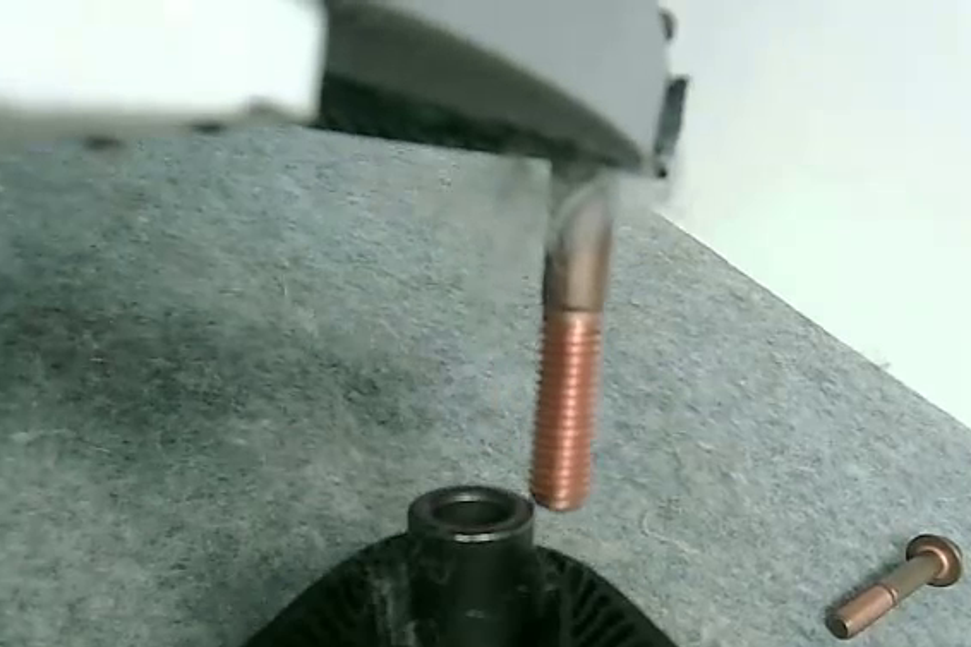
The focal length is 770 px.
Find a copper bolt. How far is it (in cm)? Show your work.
Position in the image: (580, 249)
Endpoints: (554, 508), (585, 173)
Size in the image = √((585 - 554)² + (508 - 173)²) = 336 px
Actual size ≈ 4.7 cm
Distance from the camera = focal length × actual size / size in the image = 770 × 4.7 / 336 = 10.8 cm
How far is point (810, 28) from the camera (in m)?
0.425
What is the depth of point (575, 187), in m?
0.103
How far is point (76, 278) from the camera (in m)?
0.264
